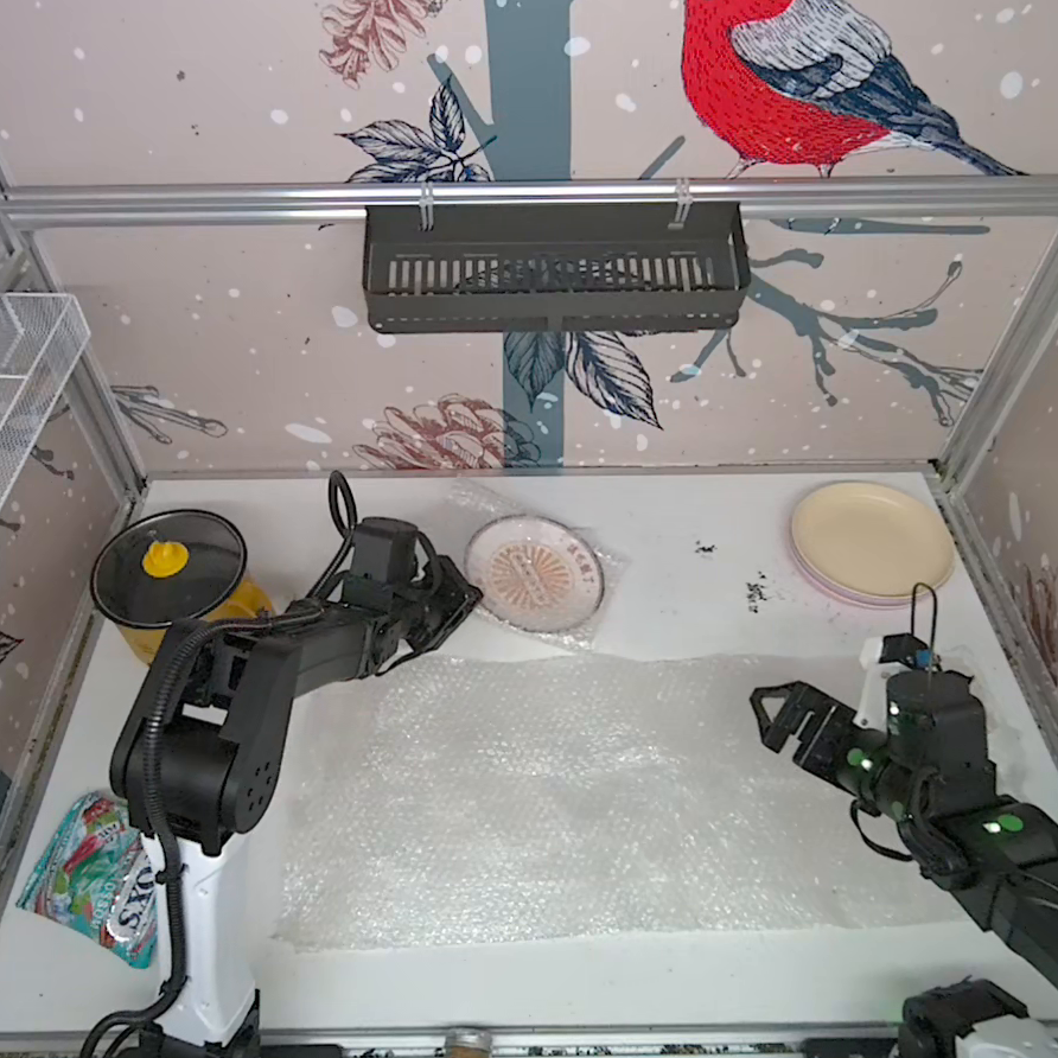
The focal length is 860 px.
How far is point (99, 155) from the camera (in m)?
0.92
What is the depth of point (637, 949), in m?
0.82
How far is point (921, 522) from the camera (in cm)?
115.7
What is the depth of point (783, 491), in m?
1.20
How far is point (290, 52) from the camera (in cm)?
86.8
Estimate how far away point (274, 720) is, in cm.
56.4
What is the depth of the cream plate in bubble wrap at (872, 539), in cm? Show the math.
Real span ~ 20.6 cm
Edges: (795, 539), (950, 539)
Span in the image = 950 - 795 = 155 px
Distance = focal length * real span / span in the image = 860 * 20.6 / 155 = 114.3 cm
